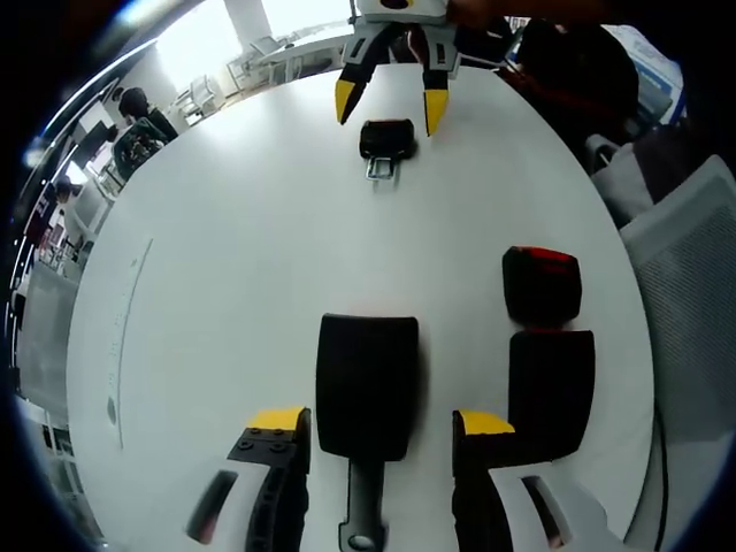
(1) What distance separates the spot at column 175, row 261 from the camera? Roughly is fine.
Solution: About 0.19 metres.
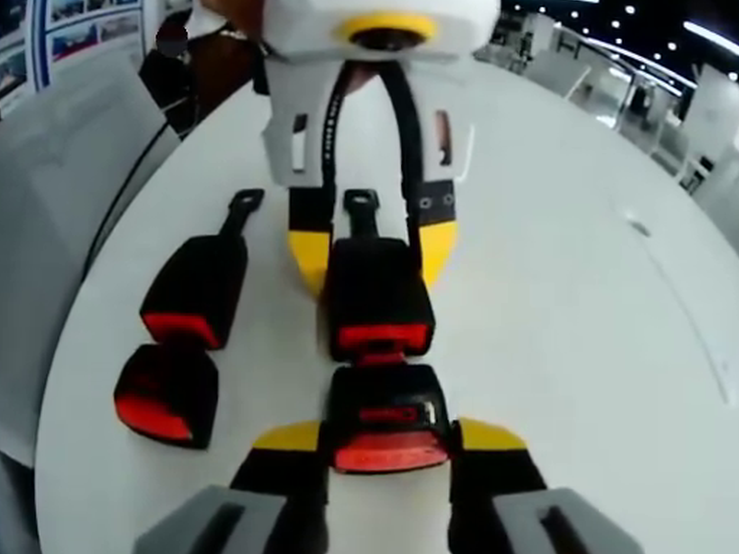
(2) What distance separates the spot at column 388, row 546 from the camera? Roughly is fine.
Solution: About 0.09 metres.
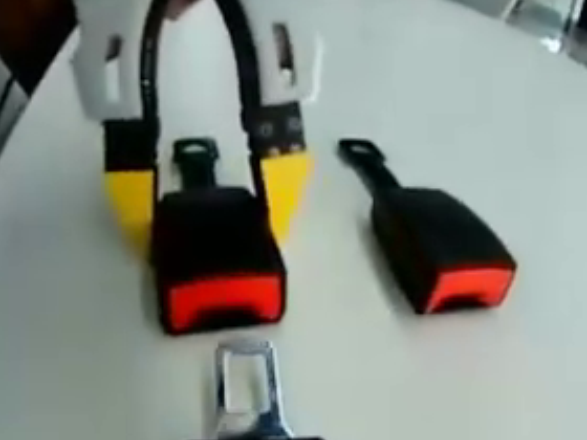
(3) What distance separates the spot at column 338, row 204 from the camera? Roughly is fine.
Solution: About 0.25 metres.
